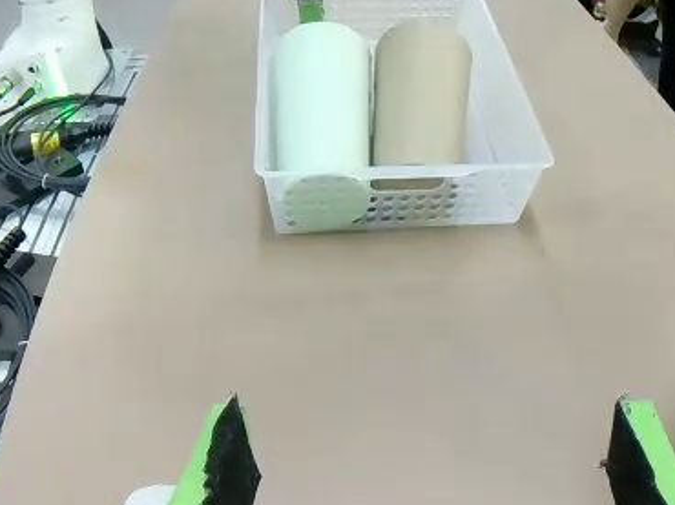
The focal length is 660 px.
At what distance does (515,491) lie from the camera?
342mm

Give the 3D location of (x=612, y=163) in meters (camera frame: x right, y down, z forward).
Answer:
(0.254, -0.083, 0.575)

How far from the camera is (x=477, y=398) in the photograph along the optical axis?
0.39 m

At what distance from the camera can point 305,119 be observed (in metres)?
0.48

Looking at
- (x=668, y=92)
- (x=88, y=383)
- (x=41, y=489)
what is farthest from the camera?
(x=668, y=92)

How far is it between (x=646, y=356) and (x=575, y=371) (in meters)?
0.06

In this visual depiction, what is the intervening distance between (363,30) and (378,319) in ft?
1.15

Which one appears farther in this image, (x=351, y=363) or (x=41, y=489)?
(x=351, y=363)

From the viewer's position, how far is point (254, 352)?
418mm

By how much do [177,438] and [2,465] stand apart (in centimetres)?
11.2

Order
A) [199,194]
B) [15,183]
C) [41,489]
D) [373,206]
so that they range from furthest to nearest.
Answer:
[15,183]
[199,194]
[373,206]
[41,489]

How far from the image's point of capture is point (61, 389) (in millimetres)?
392

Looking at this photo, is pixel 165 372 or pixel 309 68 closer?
pixel 165 372

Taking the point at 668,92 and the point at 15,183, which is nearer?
the point at 15,183

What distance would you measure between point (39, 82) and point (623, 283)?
2.665 ft

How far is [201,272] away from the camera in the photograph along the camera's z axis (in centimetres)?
47.1

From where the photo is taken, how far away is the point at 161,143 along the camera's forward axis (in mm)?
597

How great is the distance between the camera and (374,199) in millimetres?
467

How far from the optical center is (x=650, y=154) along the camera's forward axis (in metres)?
0.59

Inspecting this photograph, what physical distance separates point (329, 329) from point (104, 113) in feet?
2.00

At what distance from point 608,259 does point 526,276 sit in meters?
0.07

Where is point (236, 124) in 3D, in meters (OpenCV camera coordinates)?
(-0.098, -0.120, 0.621)

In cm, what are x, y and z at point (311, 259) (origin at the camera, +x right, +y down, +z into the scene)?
(-1.9, 0.5, 48.0)
